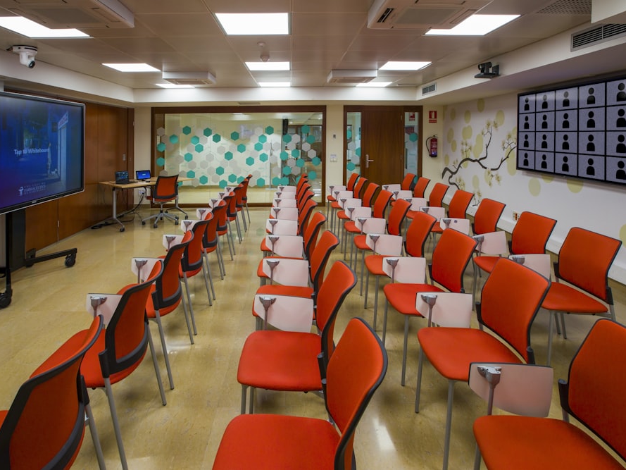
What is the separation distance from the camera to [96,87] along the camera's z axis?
7990mm

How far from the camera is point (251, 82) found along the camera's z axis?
902cm

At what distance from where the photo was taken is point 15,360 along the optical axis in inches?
130

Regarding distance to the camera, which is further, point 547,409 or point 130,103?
point 130,103

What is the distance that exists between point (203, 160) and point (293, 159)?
7.55 ft

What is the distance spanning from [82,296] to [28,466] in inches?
144

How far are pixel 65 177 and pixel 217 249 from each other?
2.28m

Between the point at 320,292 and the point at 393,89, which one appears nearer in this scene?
the point at 320,292

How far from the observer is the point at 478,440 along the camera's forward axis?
172 centimetres

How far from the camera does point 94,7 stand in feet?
11.9

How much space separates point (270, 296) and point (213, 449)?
0.87m

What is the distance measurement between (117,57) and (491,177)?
272 inches

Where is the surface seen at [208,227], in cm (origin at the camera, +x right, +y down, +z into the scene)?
(-110, -8, 466)

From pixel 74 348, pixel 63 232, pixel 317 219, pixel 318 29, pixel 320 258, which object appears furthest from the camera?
pixel 63 232

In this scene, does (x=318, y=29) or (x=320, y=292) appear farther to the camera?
(x=318, y=29)

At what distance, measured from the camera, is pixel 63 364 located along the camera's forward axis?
1.41 metres

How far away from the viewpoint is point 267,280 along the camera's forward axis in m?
4.99

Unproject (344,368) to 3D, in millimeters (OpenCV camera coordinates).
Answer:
(119, 505, 1696)

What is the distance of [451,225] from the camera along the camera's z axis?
4.74 meters

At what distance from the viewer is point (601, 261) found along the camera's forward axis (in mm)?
3088

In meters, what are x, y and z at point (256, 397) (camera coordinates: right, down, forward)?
(-0.36, 1.05, 2.86)

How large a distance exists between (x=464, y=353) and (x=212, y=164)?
9871mm

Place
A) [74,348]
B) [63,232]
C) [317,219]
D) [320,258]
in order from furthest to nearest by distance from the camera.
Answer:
[63,232] → [317,219] → [320,258] → [74,348]
